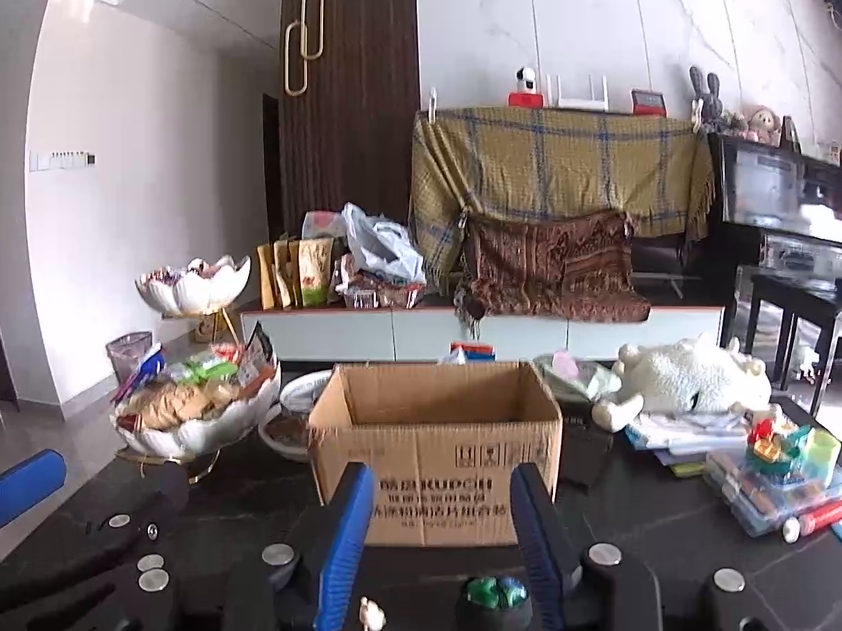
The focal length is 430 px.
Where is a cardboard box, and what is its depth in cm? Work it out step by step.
Position in the image: (443, 434)
Opposite edges: (311, 456), (559, 453)
Size in pixels = sqrt((559 - 311)^2 + (456 - 453)^2) = 248 px
True size: about 22.8 cm
Distance from the camera = focal length * true size / size in pixels = 430 * 22.8 / 248 = 39.5 cm
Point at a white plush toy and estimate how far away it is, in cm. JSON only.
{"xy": [690, 374], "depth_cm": 55.5}
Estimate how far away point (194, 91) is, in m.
2.35
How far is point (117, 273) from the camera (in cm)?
196.7
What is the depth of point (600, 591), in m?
0.07
